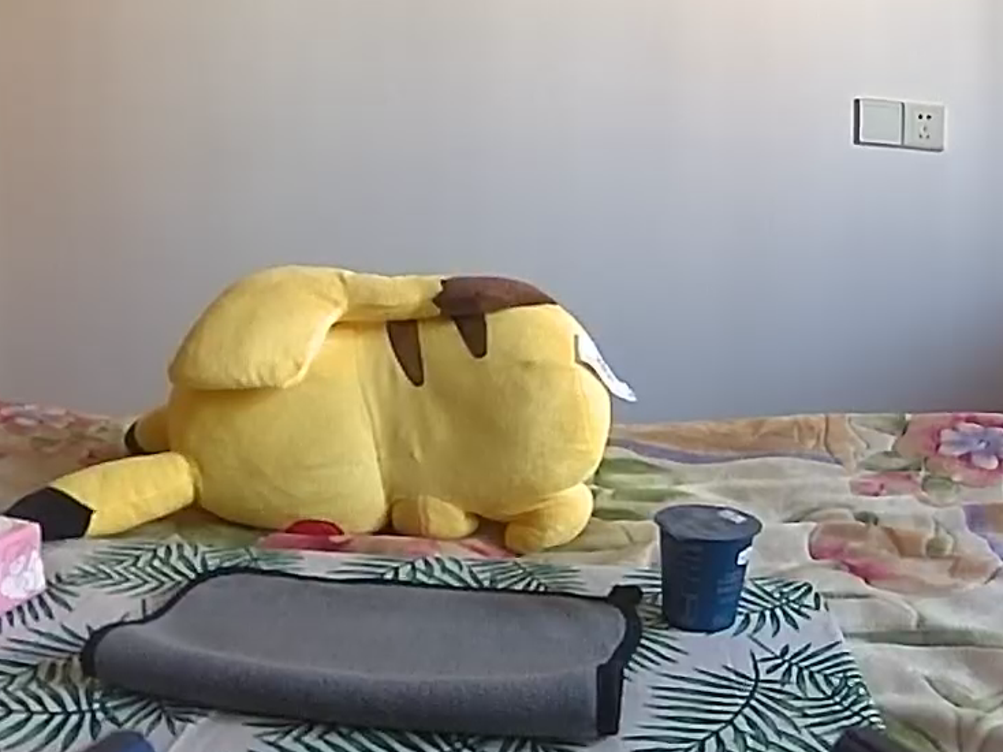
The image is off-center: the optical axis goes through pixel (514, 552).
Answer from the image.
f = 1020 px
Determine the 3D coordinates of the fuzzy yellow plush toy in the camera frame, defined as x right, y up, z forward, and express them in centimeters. (-8.8, 7.4, 82.5)
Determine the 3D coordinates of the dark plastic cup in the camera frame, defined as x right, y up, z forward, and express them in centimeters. (12.6, -4.1, 60.7)
